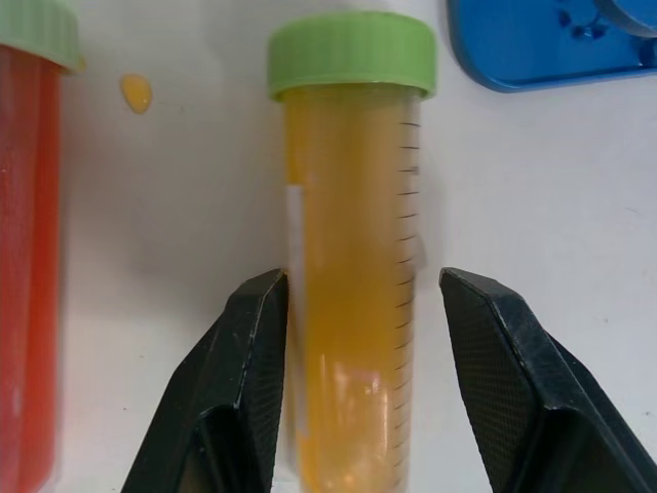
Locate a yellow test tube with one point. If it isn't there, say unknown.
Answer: [349, 257]
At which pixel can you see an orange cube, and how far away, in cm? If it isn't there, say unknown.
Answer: unknown
